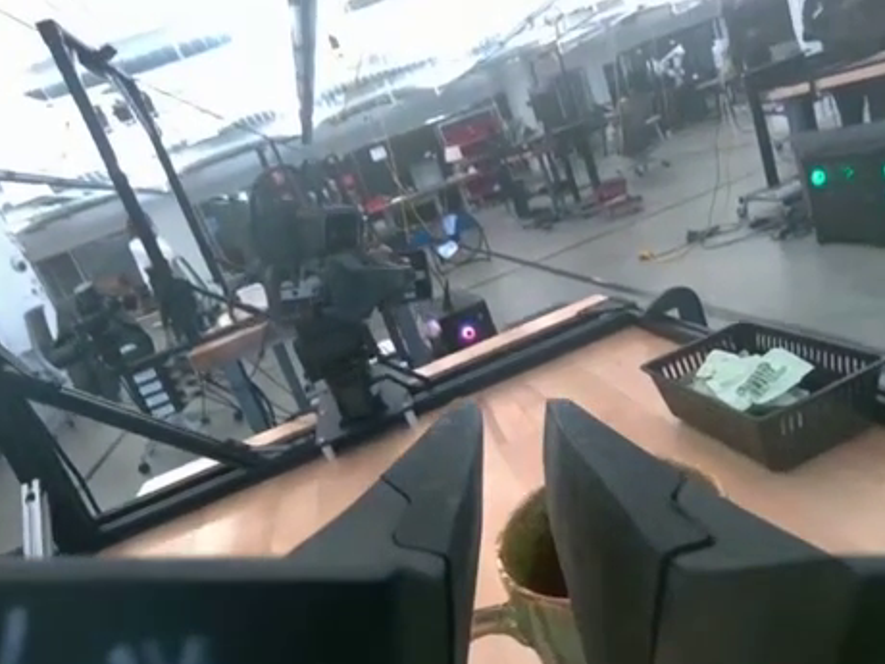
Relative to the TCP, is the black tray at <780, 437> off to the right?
Yes.
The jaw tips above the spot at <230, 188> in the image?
No.
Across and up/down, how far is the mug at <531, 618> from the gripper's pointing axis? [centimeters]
Right: 1.8 centimeters, then down: 14.0 centimeters.
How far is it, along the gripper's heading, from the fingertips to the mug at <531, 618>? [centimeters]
9.4 centimeters.
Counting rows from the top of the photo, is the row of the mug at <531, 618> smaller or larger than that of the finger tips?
Larger.
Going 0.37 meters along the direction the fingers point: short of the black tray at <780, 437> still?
No.
